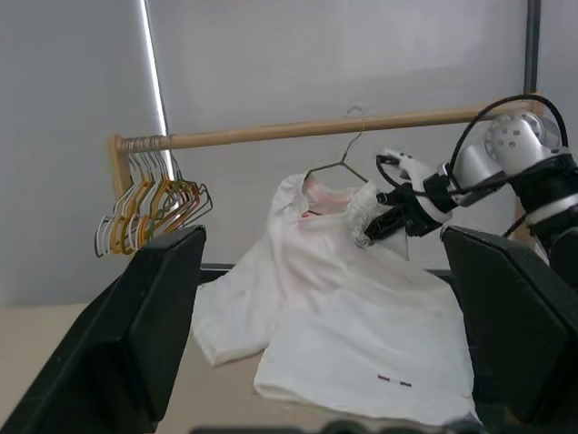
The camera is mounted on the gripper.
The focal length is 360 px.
Question: depth of the white shorts at (334,300)
(Unit: centimeters) A rough figure will do. Answer in JSON.
Answer: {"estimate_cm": 52}

Question: depth of the spot at (204,330)
(Unit: centimeters) A rough figure will do. Answer in JSON.
Answer: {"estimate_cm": 54}

Question: depth of the spot at (563,418)
(Unit: centimeters) A rough figure will do. Answer in JSON.
Answer: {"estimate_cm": 6}

Question: depth of the wooden rod at (272,135)
(Unit: centimeters) A rough figure will do. Answer in JSON.
Answer: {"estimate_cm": 70}

